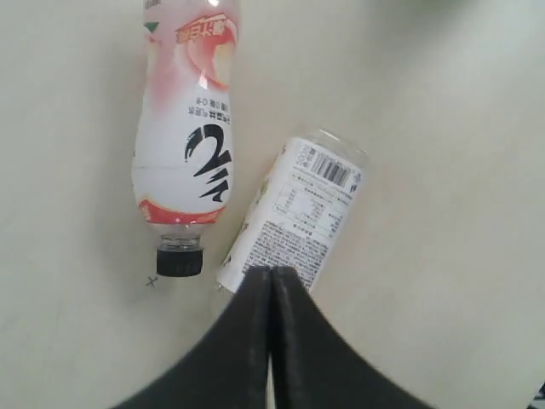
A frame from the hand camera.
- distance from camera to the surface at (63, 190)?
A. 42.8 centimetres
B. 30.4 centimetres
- B
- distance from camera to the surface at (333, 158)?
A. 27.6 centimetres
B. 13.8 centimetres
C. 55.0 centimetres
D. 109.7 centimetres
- A
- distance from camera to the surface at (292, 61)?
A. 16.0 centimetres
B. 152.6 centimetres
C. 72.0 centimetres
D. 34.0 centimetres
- D
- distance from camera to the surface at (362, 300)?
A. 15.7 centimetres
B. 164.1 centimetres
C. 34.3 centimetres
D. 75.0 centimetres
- C
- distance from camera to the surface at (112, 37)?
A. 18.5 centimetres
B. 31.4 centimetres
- B
